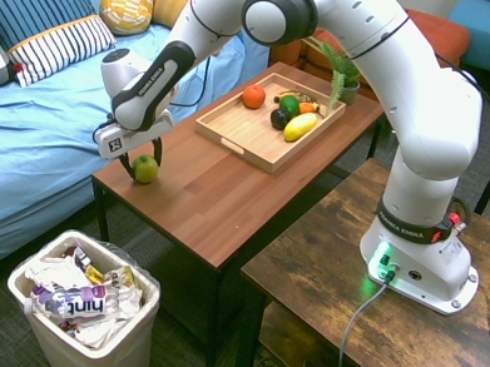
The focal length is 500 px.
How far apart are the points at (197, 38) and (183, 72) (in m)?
0.070
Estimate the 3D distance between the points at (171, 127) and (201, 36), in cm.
39.2
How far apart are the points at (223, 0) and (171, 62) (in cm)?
15.7
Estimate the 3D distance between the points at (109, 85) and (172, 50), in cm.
24.8
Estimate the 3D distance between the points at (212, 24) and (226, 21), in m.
0.026
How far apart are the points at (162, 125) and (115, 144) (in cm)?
12.8
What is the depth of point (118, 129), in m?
1.199
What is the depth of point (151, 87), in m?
0.991
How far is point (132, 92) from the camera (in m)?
1.016
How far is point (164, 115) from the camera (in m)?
1.247
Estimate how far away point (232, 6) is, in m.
0.879
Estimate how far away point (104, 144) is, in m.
1.196
